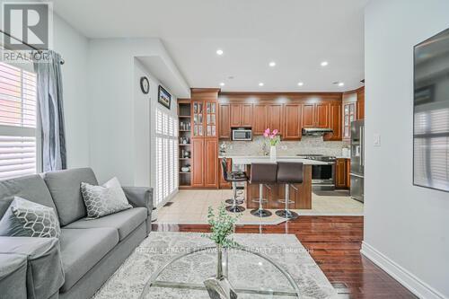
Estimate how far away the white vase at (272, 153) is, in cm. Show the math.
Endpoints: (273, 145), (272, 161)
True span: about 30.7 cm
Span in the image = sqrt((273 - 272)^2 + (161 - 145)^2) = 16 px
Focal length: about 210 px
Distance = focal length * true span / span in the image = 210 * 30.7 / 16 = 402.9 cm
